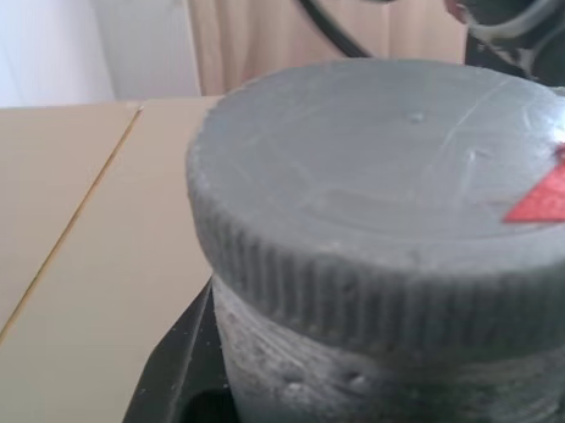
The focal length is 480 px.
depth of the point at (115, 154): 20.6 in
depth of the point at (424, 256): 1.9 in
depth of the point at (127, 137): 22.1 in
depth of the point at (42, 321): 12.5 in
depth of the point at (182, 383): 2.4 in
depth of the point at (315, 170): 2.4 in
